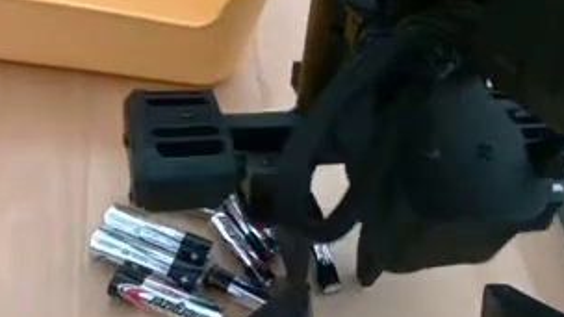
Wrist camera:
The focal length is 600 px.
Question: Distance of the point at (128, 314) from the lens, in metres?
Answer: 0.26 m or so.

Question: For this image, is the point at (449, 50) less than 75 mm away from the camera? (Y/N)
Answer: N

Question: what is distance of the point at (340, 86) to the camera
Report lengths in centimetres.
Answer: The depth is 18 cm.

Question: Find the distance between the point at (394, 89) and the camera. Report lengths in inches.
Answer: The depth is 7 in.

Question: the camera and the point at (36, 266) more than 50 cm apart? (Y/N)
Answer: N

